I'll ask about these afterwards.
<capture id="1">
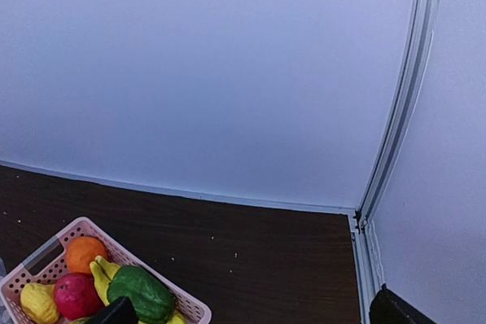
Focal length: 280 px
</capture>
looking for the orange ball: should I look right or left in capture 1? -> Left
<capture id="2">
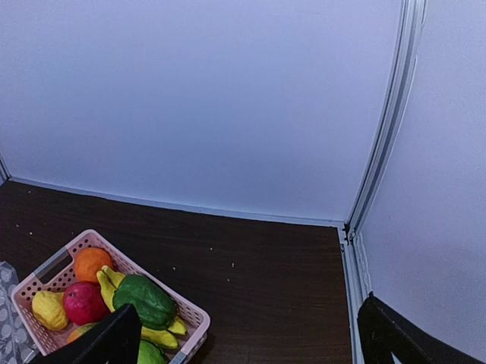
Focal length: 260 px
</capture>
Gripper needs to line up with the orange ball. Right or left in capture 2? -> Left
